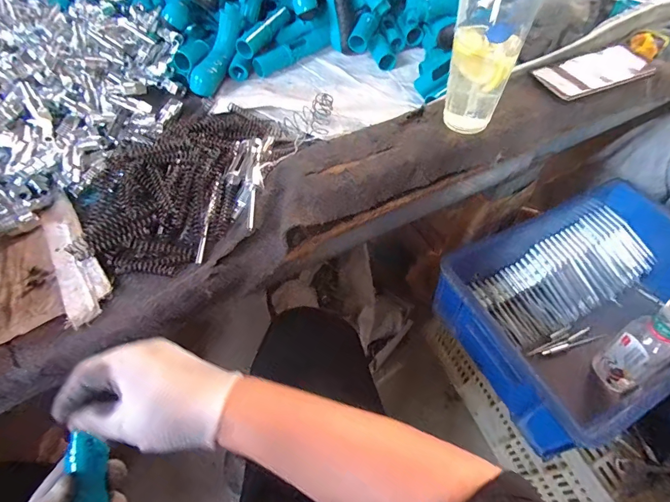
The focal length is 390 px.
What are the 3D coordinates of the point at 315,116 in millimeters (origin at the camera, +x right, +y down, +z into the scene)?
(-26, -180, 518)

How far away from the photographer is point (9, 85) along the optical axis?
0.536m

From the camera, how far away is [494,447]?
2.842 ft

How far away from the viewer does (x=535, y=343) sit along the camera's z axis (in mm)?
706

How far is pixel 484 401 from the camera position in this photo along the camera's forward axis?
86.0 centimetres

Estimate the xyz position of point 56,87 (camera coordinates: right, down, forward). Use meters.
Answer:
(-0.388, -0.229, 0.545)

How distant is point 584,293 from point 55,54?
0.952 metres

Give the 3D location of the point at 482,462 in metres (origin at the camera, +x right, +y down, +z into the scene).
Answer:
(0.102, 0.146, 0.275)

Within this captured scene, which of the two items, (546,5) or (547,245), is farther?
(547,245)

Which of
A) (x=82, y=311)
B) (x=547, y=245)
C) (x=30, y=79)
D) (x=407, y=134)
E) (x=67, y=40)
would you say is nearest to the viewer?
(x=82, y=311)

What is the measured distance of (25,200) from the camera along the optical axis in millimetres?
464

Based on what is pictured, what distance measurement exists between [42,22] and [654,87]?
0.961m

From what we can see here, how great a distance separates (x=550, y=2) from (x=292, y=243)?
0.563 meters

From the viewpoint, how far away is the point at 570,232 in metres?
0.744

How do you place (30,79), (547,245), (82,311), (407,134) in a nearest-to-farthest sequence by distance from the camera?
(82,311), (407,134), (30,79), (547,245)

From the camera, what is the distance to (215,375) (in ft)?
0.981

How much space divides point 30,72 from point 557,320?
923mm

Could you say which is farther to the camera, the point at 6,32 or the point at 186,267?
the point at 6,32

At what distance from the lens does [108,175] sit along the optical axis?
470 millimetres

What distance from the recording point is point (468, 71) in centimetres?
42.5

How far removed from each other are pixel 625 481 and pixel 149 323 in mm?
711

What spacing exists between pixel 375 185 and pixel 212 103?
30.0 cm

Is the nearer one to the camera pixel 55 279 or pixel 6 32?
pixel 55 279
